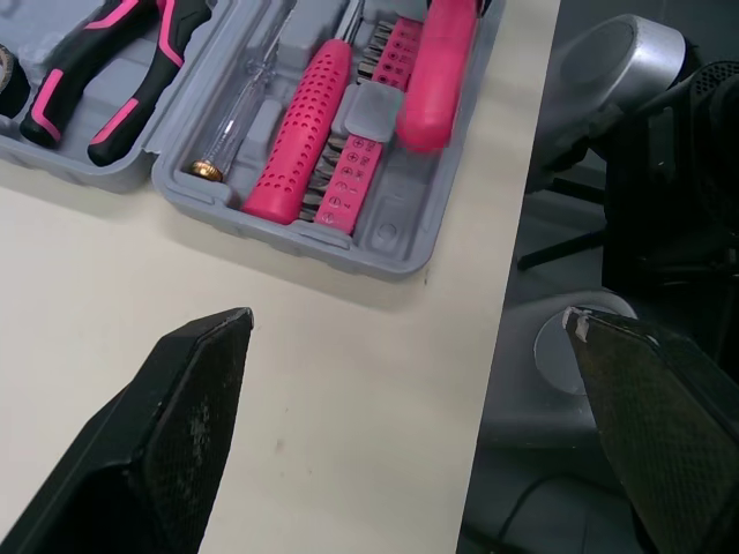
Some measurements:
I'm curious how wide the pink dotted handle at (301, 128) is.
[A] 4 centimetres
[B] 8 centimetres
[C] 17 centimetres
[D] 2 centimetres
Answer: [D]
